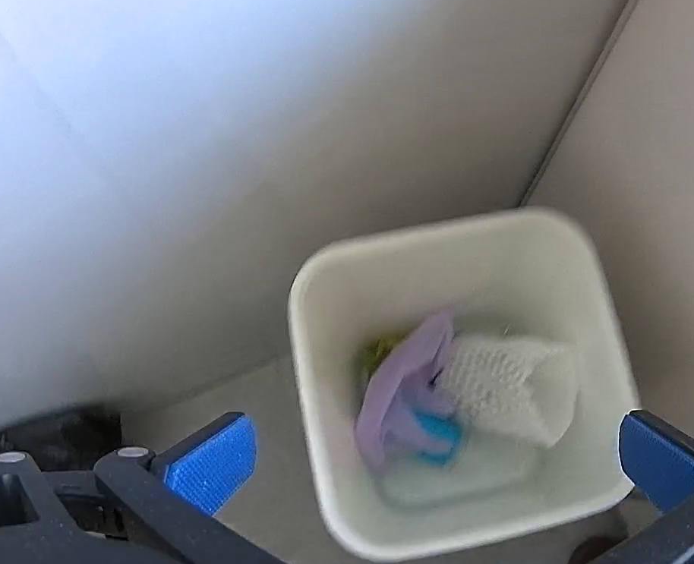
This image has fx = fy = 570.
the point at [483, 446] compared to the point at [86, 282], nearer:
the point at [86, 282]
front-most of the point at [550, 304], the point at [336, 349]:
the point at [550, 304]
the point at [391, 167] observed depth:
14.5 inches
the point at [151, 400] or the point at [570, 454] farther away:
the point at [151, 400]
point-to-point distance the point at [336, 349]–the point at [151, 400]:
12.6 inches
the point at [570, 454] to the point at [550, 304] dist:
5.1 inches
